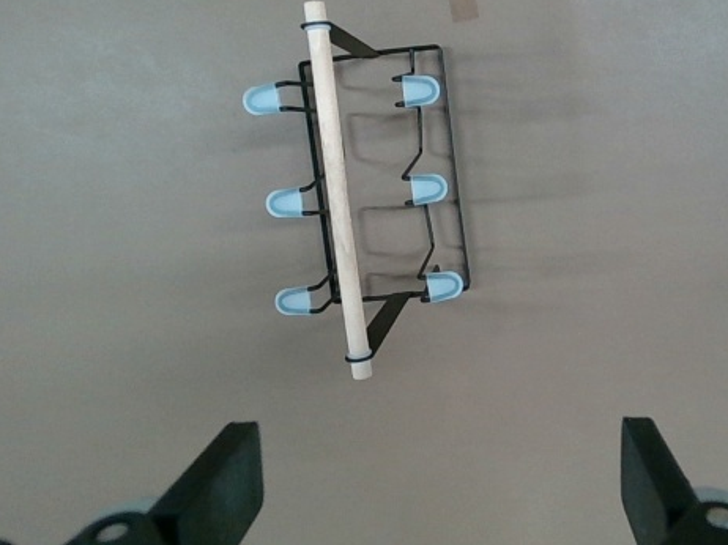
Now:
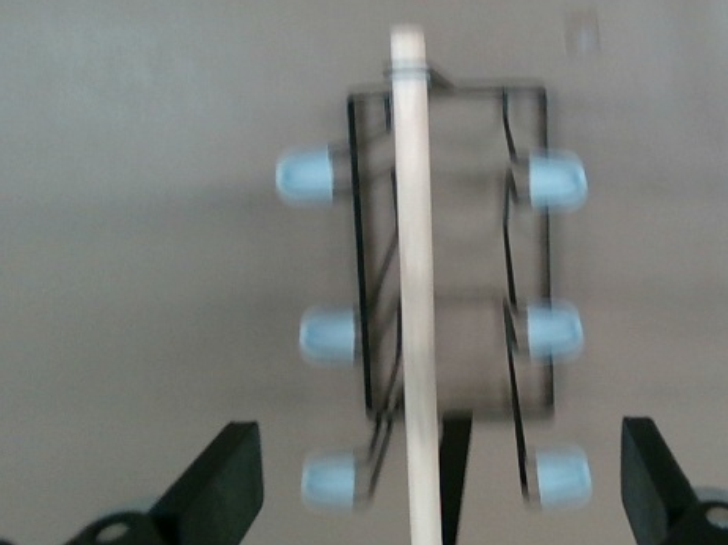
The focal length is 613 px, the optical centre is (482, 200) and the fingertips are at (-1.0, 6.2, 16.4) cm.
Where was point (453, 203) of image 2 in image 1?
[381, 135]
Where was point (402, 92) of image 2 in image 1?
[313, 40]
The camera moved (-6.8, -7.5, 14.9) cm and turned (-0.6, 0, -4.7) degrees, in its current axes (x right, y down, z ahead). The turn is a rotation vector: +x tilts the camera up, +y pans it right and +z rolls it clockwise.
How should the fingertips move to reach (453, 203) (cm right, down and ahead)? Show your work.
Same point in image 1: (381, 135)
Lens distortion: small
Corrected for the turn = (381, 135) rotated by (0.6, 0, 4.7) degrees = (387, 120)
Parallax in y = 120 - 203 = -83 px
Pixels from centre = 120 - 200 = -80 px
Depth = (focal length * move down - pixels from centre * move ahead) / parallax = (613 * (-7.5) - (-80) * 14.9) / (-83) = (-4597.5 - (-1192)) / (-83) = -3405.5 / (-83) = 41.0 cm
Right of the camera = (x - centre x) * depth / focal length = (453 - 482) * 41.0 / 613 = -1.9 cm
Down from the camera = (y - centre y) * depth / focal length = (203 - 200) * 41.0 / 613 = 0.2 cm
Offset = (right, down, depth) - fingertips = (-1.9, 0.2, 41.0) - (-1.0, 6.2, 16.4) = (-0.9, -6.0, 24.6) cm
If I closed now, would that point be between the fingertips? no
